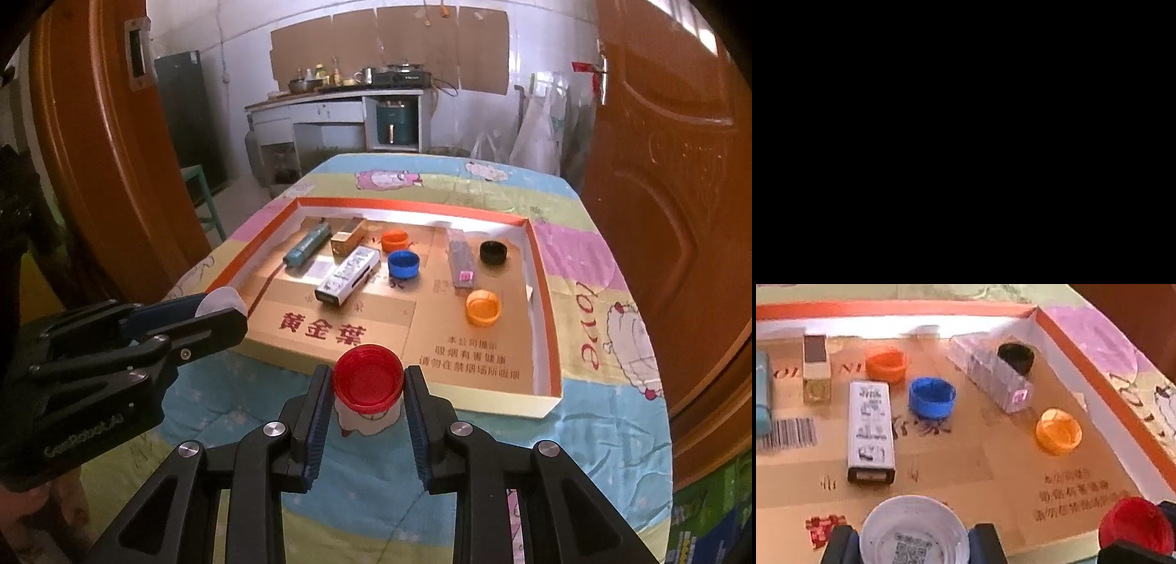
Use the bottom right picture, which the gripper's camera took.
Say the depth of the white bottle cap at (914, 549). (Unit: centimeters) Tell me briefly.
Looks like 12.5 cm.
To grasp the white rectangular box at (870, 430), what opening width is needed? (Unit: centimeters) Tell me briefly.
The white rectangular box at (870, 430): about 2.6 cm.
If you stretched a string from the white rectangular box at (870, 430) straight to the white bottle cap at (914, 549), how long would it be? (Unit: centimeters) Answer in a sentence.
It's about 13.2 cm.
